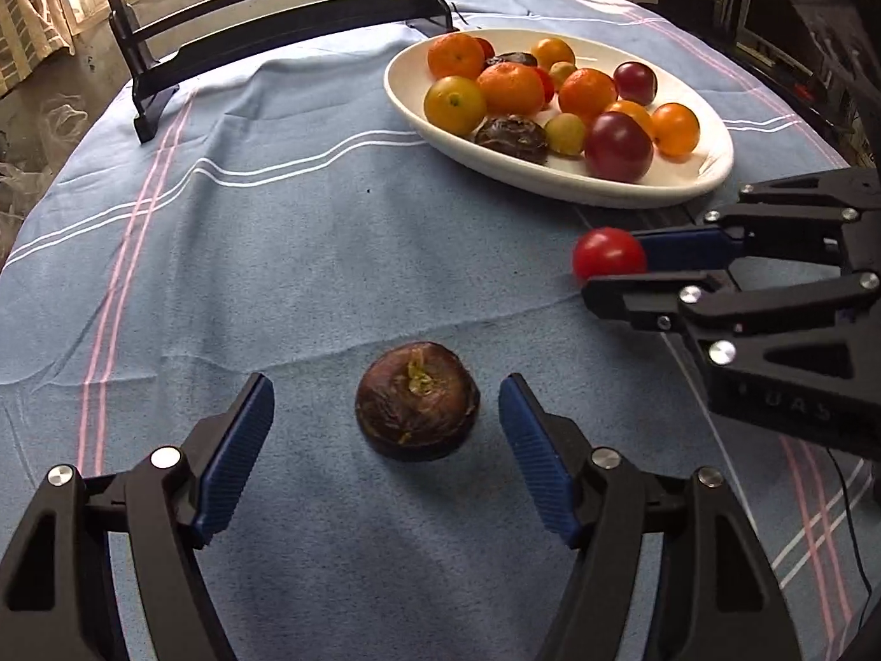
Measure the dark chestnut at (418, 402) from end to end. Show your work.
Actual size ≈ 4.0 cm
Endpoints: (366, 438), (466, 370)
Size in the image = √((466 - 366)² + (438 - 370)²) = 121 px
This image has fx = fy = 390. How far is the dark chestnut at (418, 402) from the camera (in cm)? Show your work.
Distance from the camera = focal length × actual size / size in the image = 390 × 4.0 / 121 = 12.9 cm
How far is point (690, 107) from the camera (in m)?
0.218
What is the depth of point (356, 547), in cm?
10.6
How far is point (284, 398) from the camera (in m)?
0.144
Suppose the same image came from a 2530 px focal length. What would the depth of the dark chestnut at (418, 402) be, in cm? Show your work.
Distance from the camera = focal length × actual size / size in the image = 2530 × 4.0 / 121 = 83.6 cm
